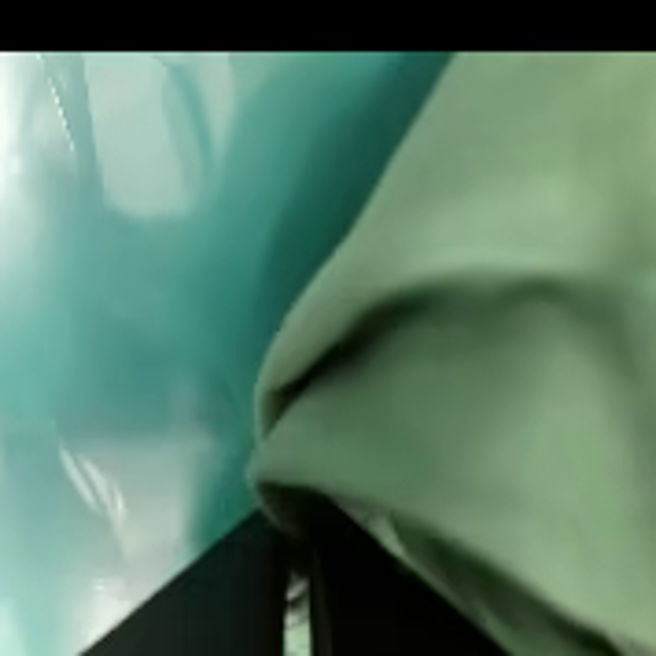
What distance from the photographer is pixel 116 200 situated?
0.551 ft

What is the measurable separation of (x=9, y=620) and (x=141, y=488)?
0.150 feet

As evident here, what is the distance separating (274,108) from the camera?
0.552ft

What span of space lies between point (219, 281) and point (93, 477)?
0.170ft

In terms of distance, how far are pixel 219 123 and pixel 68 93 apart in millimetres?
27

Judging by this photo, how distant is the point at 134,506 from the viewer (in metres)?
0.194

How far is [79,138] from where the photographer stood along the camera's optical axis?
6.41 inches

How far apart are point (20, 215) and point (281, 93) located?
54mm

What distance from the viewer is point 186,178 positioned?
0.169 meters

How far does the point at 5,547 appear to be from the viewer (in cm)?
19.2

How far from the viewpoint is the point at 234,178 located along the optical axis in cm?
17.1

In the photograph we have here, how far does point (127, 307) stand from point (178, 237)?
0.058 feet

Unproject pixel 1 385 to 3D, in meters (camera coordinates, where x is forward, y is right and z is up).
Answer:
(0.177, -0.066, -0.012)

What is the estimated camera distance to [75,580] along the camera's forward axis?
0.199 m

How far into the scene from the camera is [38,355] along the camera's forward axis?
0.176m

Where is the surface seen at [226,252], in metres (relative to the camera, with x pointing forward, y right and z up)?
(0.176, -0.020, 0.015)

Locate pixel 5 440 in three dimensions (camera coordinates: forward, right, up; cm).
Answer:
(18.2, -6.7, -2.3)

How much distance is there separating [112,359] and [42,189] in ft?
0.120
